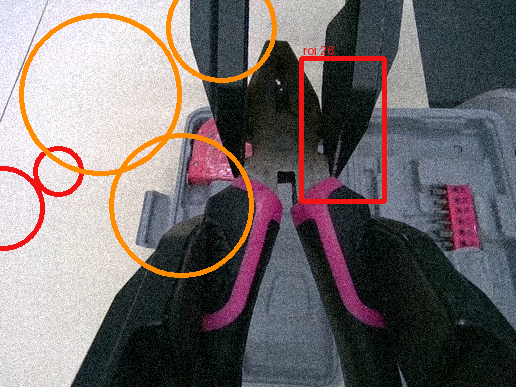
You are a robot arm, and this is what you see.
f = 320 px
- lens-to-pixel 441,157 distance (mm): 244
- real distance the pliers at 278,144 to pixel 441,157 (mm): 199
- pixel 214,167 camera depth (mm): 237
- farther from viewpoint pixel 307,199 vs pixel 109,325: pixel 307,199
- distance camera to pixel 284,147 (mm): 97
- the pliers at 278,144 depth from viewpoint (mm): 98
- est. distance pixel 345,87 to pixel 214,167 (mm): 164
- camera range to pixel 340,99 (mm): 87
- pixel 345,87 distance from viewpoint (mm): 83
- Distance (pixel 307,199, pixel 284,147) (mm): 20
